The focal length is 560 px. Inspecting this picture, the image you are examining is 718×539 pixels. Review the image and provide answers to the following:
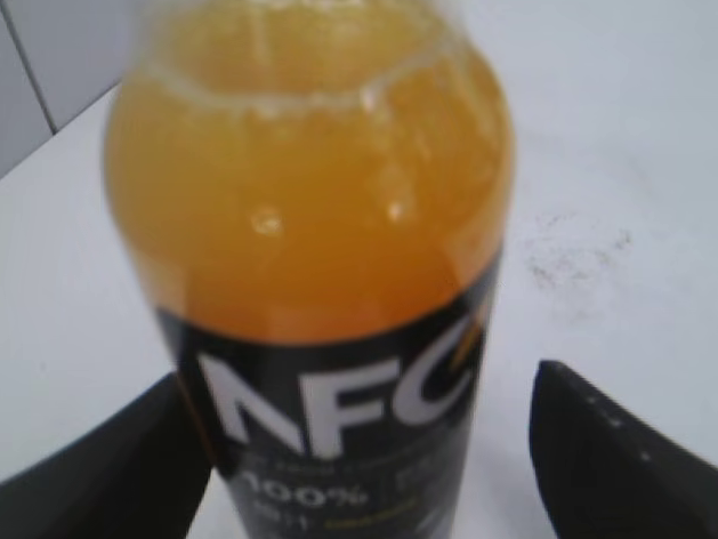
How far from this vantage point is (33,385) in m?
0.195

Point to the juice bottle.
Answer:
(327, 257)

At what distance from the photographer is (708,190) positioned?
271mm

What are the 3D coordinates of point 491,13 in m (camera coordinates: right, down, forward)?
(0.100, -0.193, 0.418)

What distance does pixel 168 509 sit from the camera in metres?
0.097

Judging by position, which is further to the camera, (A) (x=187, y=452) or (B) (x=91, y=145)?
(B) (x=91, y=145)

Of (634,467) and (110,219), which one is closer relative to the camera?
(634,467)

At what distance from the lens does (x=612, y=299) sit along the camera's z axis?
22.2 centimetres

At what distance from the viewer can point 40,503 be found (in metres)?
0.070

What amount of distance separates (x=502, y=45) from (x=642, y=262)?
209 mm

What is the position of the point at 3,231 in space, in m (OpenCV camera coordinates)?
(-0.156, -0.017, 0.249)

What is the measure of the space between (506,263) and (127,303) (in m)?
0.154

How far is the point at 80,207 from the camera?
26.1 cm

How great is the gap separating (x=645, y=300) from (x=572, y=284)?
0.028 meters

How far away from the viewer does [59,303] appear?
0.220 metres

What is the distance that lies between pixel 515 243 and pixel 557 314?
40 millimetres

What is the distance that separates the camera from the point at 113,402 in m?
0.190

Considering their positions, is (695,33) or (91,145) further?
(695,33)
